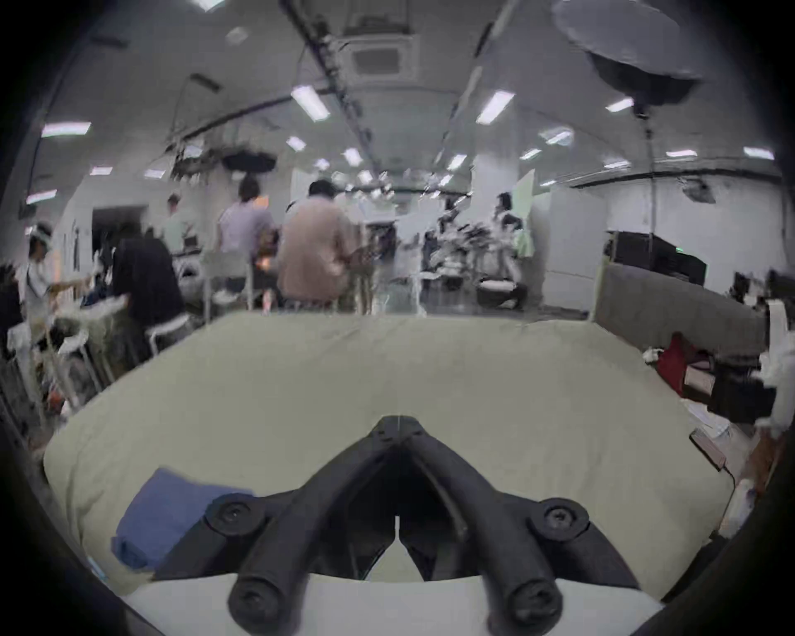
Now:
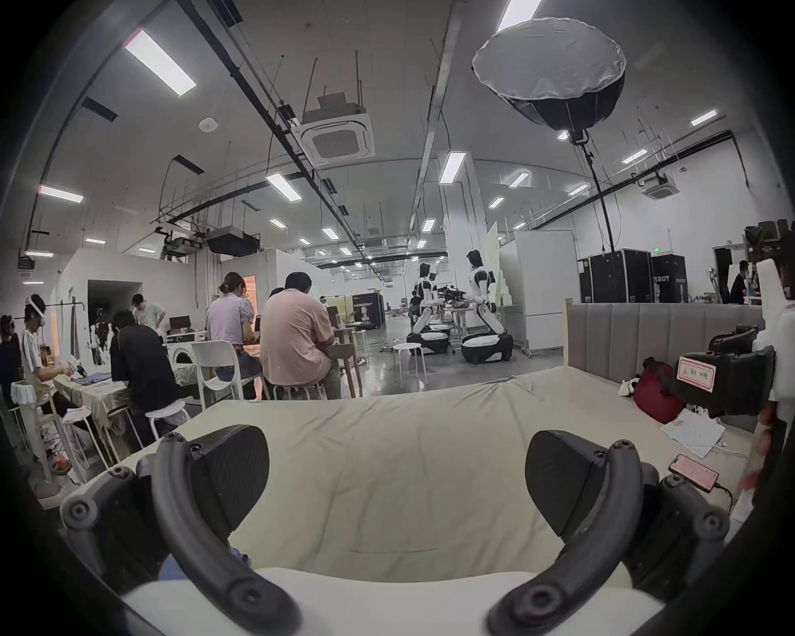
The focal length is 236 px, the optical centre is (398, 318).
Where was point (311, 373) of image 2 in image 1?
[329, 287]
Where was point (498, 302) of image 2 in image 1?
[520, 250]
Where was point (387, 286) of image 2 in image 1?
[402, 219]
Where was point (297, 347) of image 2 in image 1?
[318, 257]
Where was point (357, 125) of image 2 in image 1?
[403, 45]
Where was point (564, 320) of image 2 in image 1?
[597, 278]
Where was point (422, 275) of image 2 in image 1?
[446, 208]
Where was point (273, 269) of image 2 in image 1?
[287, 190]
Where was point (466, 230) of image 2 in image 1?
[495, 174]
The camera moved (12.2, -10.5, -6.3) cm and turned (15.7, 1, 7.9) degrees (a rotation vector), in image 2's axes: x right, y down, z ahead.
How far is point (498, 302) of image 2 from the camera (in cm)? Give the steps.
In image 1: (520, 250)
Lens distortion: too large to triangulate
Depth ~ 318.4 cm
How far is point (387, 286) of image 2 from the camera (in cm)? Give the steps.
In image 1: (402, 219)
Lens distortion: small
With the camera's turn undone = (402, 219) rotated by (-15.7, -1, -7.9) degrees = (389, 289)
Disparity in y = 289 - 286 = 3 px, too small to triangulate
Depth ~ 703.3 cm
